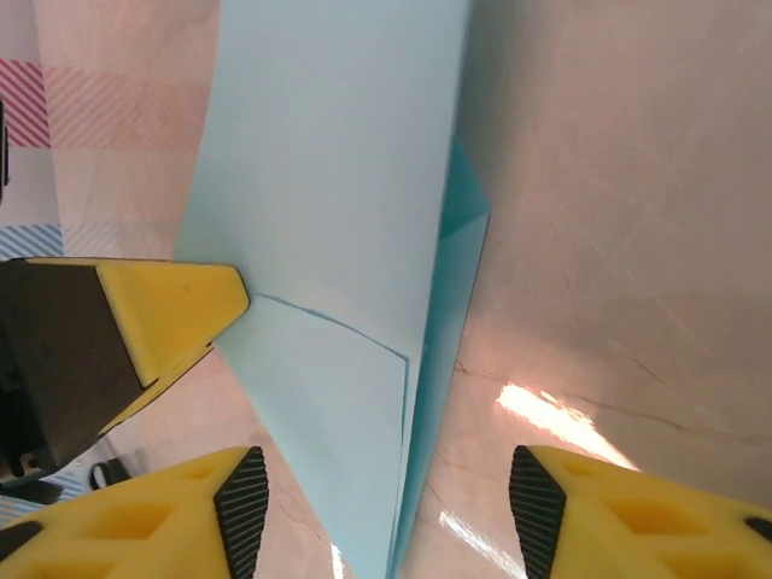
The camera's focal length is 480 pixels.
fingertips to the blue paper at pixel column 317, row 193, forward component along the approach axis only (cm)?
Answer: 8.0
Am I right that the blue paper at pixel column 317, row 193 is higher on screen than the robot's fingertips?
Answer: yes
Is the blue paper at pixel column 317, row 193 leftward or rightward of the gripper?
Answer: left
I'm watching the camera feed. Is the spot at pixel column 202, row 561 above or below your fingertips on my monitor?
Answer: below
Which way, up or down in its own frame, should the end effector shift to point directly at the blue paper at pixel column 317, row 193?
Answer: up
